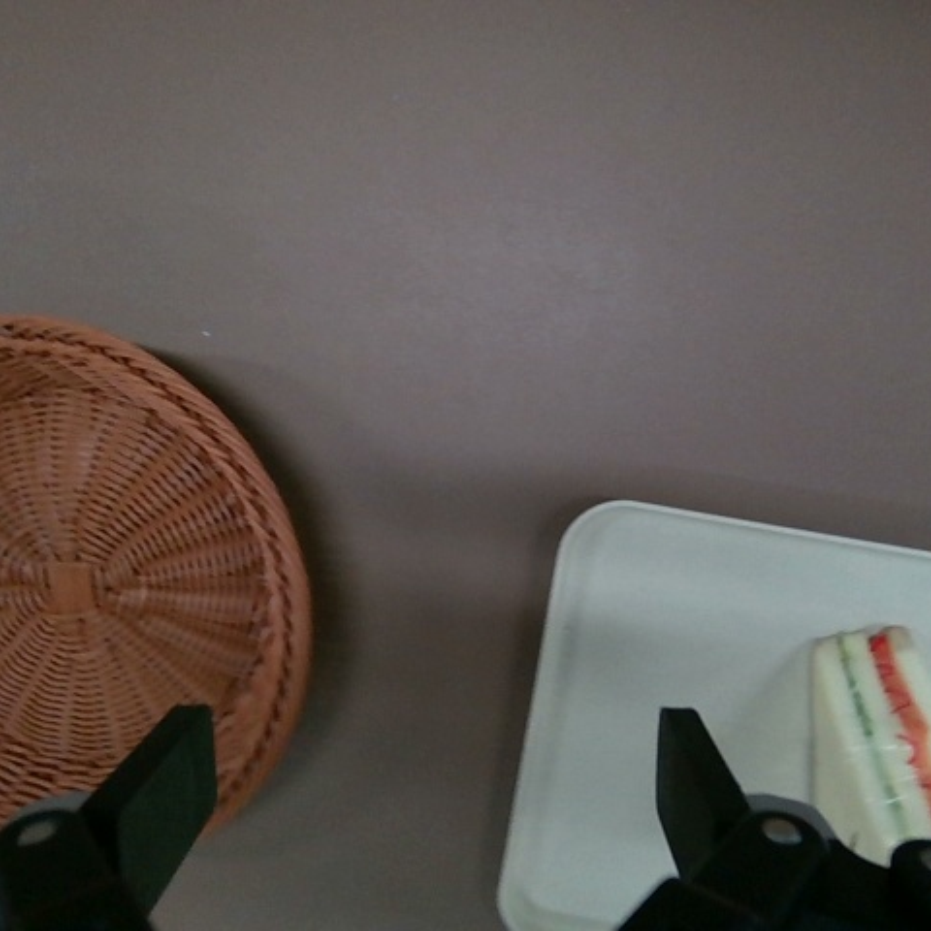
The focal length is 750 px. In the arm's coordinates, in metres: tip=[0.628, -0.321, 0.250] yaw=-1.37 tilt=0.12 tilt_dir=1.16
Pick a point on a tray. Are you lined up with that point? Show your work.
Tray: at (689, 662)
Going straight down, the gripper lands at: (516, 526)
Error right in the picture ≈ 0.093 m
Error up in the picture ≈ -0.074 m
Picture right, in the arm's axes = (cos(yaw), sin(yaw)) = (cos(-1.37), sin(-1.37)) = (0.199, -0.980)
Picture up, in the arm's axes = (-sin(yaw), cos(yaw)) = (0.980, 0.199)
Move = error right · picture right + error up · picture up = 0.093 · (0.199, -0.980) + (-0.074) · (0.980, 0.199) = (-0.054, -0.106) m
Goal = tip + move = (0.628, -0.321) + (-0.054, -0.106) = (0.574, -0.427) m
Length of the move = √((-0.054)² + (-0.106)²) = 0.119 m
Lined up (within 0.02 m)? 0.119 ≥ 0.02, so no
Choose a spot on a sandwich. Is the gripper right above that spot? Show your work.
Sandwich: at (893, 739)
Going straight down, the gripper lands at: (516, 526)
Error right in the picture ≈ 0.183 m
Error up in the picture ≈ -0.095 m
Picture right, in the arm's axes = (cos(yaw), sin(yaw)) = (cos(-1.37), sin(-1.37)) = (0.199, -0.980)
Picture up, in the arm's axes = (-sin(yaw), cos(yaw)) = (0.980, 0.199)
Move = error right · picture right + error up · picture up = 0.183 · (0.199, -0.980) + (-0.095) · (0.980, 0.199) = (-0.057, -0.198) m
Goal = tip + move = (0.628, -0.321) + (-0.057, -0.198) = (0.571, -0.519) m
Length of the move = √((-0.057)² + (-0.198)²) = 0.206 m
Lined up (within 0.02 m)? 0.206 ≥ 0.02, so no
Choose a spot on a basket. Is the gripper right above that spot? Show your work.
Basket: at (66, 584)
Going straight down, the gripper lands at: (516, 526)
Error right in the picture ≈ -0.253 m
Error up in the picture ≈ -0.031 m
Picture right, in the arm's axes = (cos(yaw), sin(yaw)) = (cos(-1.37), sin(-1.37)) = (0.199, -0.980)
Picture up, in the arm's axes = (-sin(yaw), cos(yaw)) = (0.980, 0.199)
Move = error right · picture right + error up · picture up = -0.253 · (0.199, -0.980) + (-0.031) · (0.980, 0.199) = (-0.081, 0.242) m
Goal = tip + move = (0.628, -0.321) + (-0.081, 0.242) = (0.547, -0.079) m
Length of the move = √((-0.081)² + 0.242²) = 0.255 m
Lined up (within 0.02 m)? 0.255 ≥ 0.02, so no
